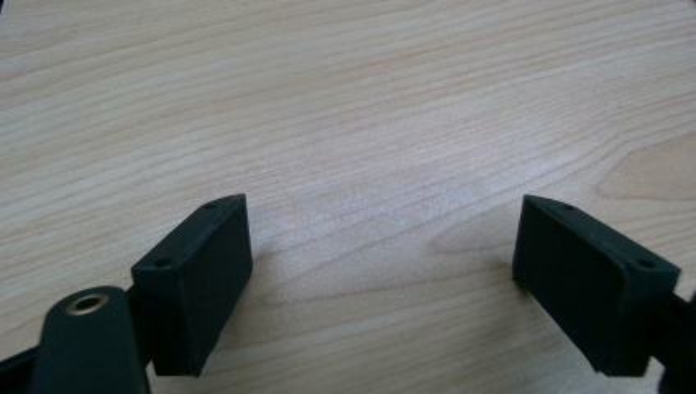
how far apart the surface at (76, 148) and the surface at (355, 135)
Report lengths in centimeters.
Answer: About 9.8 centimeters.
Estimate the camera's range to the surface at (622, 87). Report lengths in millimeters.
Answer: 140 millimeters or so.
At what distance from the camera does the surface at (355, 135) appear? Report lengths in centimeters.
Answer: Roughly 12.7 centimeters.
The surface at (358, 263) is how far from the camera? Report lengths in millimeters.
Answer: Depth: 105 millimeters.
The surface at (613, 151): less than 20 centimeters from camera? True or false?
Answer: true
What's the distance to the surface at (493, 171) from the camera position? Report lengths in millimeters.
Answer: That's 121 millimeters.
